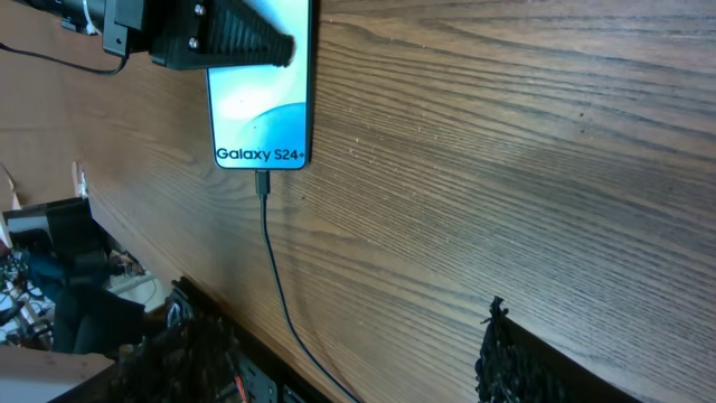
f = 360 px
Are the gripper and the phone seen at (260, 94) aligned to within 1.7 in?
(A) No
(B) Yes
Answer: A
